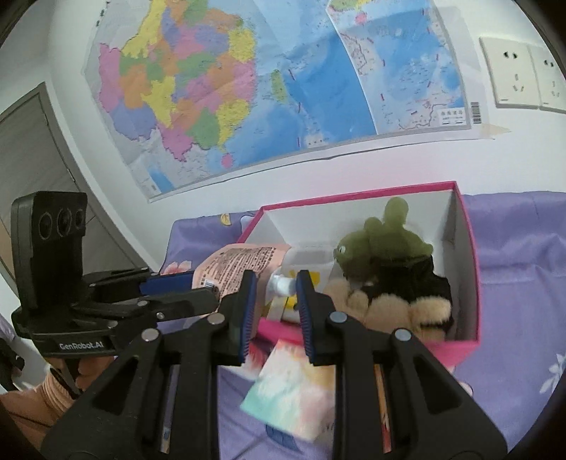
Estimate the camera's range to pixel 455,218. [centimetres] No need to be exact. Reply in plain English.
In camera coordinates, pixel 455,218 has a depth of 20 centimetres.
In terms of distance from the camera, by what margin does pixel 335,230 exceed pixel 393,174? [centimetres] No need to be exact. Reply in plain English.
Behind pixel 393,174, at a greater camera distance, sits pixel 335,230, by 5 centimetres.
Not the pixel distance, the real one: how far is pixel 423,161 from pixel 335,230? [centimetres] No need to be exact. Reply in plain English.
As the crow flies, pixel 423,161 to pixel 335,230 is 16 centimetres.
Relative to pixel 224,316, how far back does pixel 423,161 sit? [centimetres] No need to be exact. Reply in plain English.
Seen from the camera, pixel 423,161 lies further off than pixel 224,316 by about 15 centimetres.
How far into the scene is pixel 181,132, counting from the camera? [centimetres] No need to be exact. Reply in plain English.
Pixel 181,132 lies at roughly 40 centimetres from the camera.
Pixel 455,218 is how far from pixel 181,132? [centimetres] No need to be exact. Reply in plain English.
The distance of pixel 181,132 from pixel 455,218 is about 50 centimetres.
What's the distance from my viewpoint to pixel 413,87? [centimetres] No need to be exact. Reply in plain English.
The image puts pixel 413,87 at a depth of 17 centimetres.
